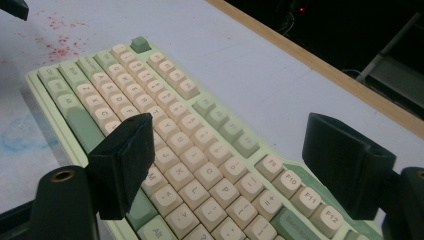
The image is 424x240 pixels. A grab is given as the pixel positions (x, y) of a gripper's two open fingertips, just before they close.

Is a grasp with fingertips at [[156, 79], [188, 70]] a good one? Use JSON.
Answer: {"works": true}

